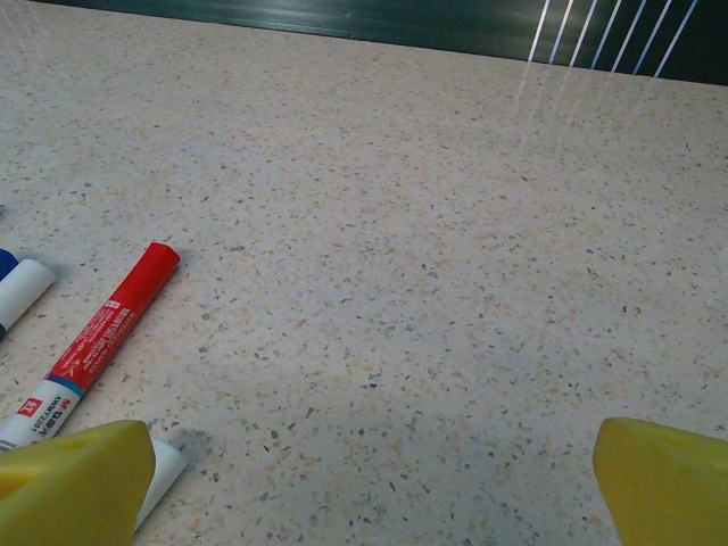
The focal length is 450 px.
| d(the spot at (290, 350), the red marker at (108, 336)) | 74 millimetres. |
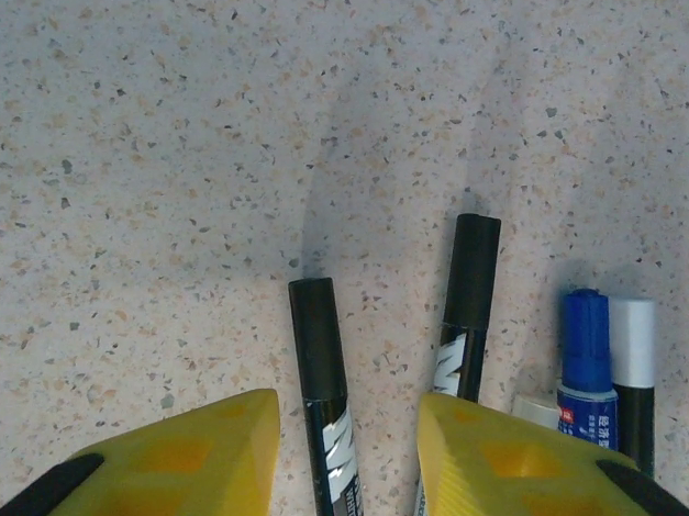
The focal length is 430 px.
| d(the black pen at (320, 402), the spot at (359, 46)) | 121 millimetres. |
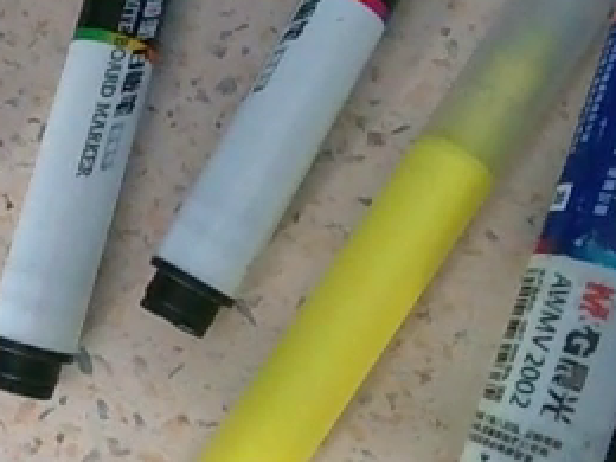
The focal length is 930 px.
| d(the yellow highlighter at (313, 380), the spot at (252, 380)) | 11 millimetres. |
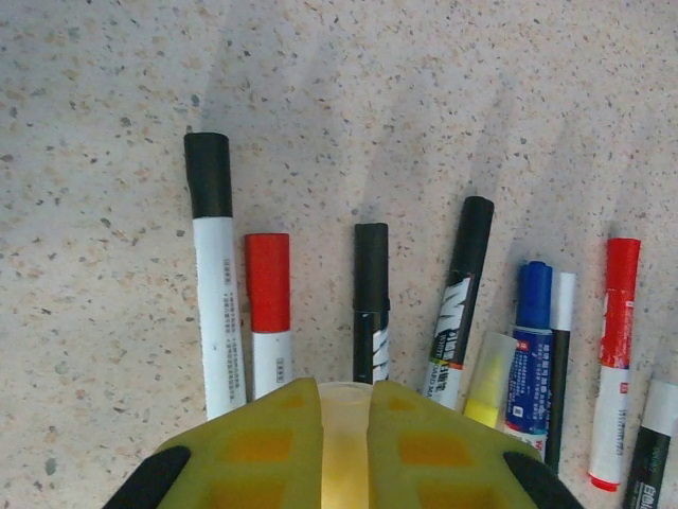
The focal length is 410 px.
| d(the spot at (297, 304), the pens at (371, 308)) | 31 millimetres. |
